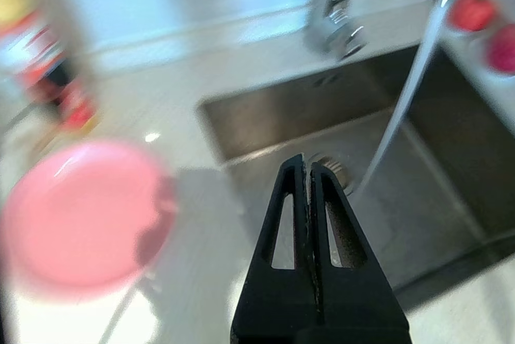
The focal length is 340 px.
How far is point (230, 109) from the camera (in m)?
0.603
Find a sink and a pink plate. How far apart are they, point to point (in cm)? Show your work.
Sink: at (498, 163), depth ≈ 65.7 cm
Pink plate: at (78, 214), depth ≈ 43.3 cm
Difference in the image plane ≈ 69.1 cm
Depth difference = 65.7 − 43.3 = 22.4 cm
Total distance = √(difference in the image plane² + depth difference²) = √(69.1² + 22.4²) = 72.6 cm
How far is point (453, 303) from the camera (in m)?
0.428
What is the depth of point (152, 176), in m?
0.464
